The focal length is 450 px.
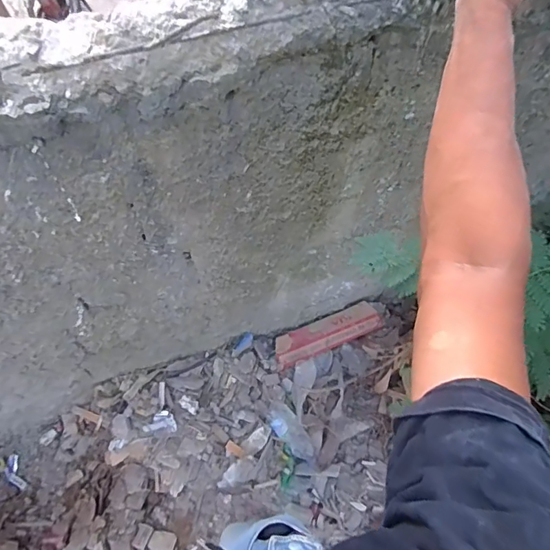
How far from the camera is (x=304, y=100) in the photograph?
70.4cm

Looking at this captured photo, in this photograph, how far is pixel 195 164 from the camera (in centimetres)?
74.6

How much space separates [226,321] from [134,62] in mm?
915

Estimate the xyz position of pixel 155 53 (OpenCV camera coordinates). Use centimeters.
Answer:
(-14.4, -26.8, 53.5)

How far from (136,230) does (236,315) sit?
22.51 inches

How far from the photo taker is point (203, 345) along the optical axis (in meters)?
1.47

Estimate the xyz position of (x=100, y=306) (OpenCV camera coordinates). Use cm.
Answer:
(-39.3, 7.0, 104.0)

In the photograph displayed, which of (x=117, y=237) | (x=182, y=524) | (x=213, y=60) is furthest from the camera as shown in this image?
(x=182, y=524)

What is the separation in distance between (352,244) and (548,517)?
1006mm

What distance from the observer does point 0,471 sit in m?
1.58

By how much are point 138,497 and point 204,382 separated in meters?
0.37

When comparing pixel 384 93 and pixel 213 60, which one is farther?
pixel 384 93

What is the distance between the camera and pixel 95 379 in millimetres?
1400

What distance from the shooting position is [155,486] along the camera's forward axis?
4.546 feet

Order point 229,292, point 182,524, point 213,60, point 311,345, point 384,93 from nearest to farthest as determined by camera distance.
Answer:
point 213,60 < point 384,93 < point 229,292 < point 182,524 < point 311,345

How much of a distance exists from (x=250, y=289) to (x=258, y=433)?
19.47 inches

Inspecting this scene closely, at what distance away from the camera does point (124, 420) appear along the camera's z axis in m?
1.42

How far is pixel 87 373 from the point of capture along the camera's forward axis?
53.01 inches

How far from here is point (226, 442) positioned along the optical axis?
4.662 feet

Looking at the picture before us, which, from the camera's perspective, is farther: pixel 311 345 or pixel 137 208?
pixel 311 345

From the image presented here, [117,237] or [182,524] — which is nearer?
[117,237]

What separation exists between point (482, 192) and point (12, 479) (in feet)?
5.84

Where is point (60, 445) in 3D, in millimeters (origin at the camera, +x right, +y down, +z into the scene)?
(-707, 557, 1549)
